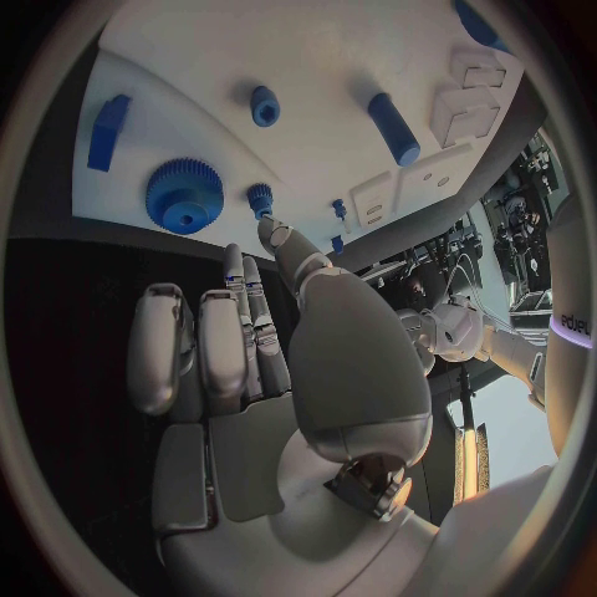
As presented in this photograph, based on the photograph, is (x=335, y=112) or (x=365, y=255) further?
(x=365, y=255)

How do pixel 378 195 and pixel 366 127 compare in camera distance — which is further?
pixel 378 195

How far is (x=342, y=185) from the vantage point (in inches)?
6.50

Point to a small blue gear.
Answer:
(259,199)

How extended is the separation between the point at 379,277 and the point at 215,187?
6.572 ft

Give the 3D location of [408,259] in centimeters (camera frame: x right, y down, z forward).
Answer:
(104.3, -28.9, 130.8)

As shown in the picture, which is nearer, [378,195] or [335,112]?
[335,112]

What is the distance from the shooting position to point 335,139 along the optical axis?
10.4cm

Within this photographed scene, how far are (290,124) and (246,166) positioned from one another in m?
0.042

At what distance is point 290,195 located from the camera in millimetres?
160

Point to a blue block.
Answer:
(108, 131)

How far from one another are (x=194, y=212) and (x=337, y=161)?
0.400ft

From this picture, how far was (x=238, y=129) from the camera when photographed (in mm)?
77

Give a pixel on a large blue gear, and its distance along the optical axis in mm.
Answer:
(183, 195), 90 mm

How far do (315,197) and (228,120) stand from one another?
0.396 feet

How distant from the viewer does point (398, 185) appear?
0.176 meters

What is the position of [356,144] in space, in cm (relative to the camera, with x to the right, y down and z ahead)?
(5.2, -10.2, 11.1)

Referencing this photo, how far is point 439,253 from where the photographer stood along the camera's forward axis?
2.123 ft

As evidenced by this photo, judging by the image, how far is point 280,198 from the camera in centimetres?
15.9

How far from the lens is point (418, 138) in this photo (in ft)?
0.368
